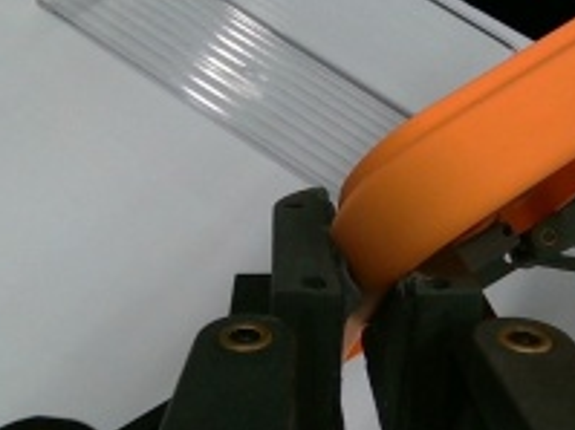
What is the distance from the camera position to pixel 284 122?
362 millimetres

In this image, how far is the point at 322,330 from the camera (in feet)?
0.270

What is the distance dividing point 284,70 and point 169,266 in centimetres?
15.6

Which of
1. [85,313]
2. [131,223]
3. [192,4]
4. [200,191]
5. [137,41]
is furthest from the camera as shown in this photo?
[192,4]

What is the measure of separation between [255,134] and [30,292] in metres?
0.146

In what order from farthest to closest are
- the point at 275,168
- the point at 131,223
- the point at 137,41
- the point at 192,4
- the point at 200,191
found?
the point at 192,4
the point at 137,41
the point at 275,168
the point at 200,191
the point at 131,223

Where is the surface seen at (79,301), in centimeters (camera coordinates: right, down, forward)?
(-8.9, 3.7, 27.1)

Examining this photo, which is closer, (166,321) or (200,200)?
(166,321)

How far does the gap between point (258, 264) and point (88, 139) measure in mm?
109

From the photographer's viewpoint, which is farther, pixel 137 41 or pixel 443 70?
pixel 443 70

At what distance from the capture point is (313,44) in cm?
41.1

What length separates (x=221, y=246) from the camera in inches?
11.98

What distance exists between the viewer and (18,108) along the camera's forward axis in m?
0.325

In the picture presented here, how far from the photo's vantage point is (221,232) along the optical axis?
31.0 cm

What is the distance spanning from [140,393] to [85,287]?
0.055 metres

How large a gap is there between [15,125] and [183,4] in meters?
0.140

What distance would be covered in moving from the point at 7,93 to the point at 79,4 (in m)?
0.083

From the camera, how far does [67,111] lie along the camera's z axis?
33.2cm

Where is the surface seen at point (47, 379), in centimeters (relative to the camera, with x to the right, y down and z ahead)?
(-9.5, 6.5, 24.8)

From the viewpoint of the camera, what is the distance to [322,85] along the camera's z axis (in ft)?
1.272

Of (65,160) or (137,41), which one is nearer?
(65,160)

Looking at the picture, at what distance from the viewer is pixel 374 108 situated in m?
0.386

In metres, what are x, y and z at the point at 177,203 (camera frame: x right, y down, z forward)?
(-0.054, -0.006, 0.314)
